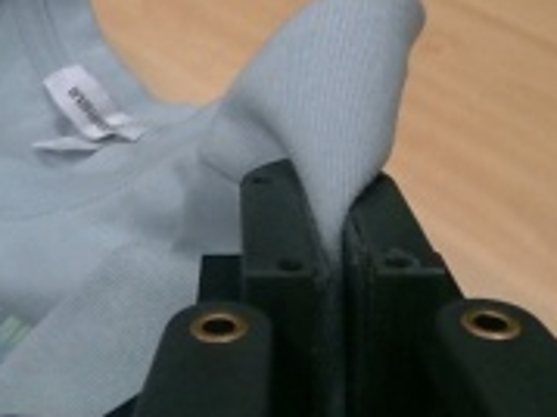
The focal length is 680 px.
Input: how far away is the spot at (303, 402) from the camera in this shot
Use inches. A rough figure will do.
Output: The spot at (303, 402) sits about 3 inches away.
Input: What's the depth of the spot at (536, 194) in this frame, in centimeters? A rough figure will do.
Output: About 27 centimeters.
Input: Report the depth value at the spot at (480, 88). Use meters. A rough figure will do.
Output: About 0.31 meters.
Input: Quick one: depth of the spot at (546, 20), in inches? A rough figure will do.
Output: I'd estimate 13 inches.
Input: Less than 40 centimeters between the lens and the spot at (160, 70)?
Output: yes
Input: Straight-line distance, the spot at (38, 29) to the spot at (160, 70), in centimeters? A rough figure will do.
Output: My estimate is 8 centimeters.
